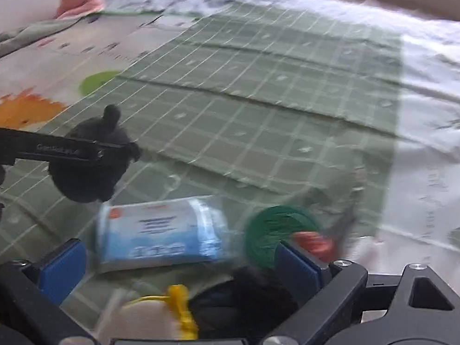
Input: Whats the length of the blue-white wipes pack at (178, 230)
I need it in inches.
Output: 5 inches, roughly.
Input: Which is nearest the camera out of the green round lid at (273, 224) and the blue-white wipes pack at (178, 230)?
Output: The green round lid is closer.
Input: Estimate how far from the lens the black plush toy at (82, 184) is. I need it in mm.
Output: Maybe 298 millimeters.
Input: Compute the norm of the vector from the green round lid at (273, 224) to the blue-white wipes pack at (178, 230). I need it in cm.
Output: Approximately 12 centimeters.
